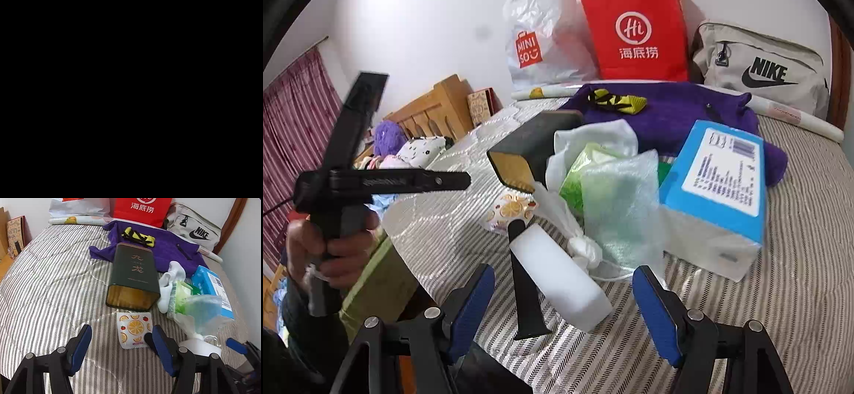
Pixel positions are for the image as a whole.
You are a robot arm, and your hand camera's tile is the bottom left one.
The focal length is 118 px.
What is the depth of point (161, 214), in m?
0.40
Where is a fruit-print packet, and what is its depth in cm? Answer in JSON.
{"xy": [134, 329], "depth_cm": 19.3}
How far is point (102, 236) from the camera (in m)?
0.34
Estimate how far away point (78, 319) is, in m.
0.18
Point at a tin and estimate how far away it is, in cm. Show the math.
Pixel: (133, 276)
Endpoints: (110, 273), (158, 282)
Size in pixels = √((158 − 110)² + (282 − 273)²) = 49 px
True size ≈ 7.5 cm
Depth = focal length × true size / size in pixels = 118 × 7.5 / 49 = 18.1 cm
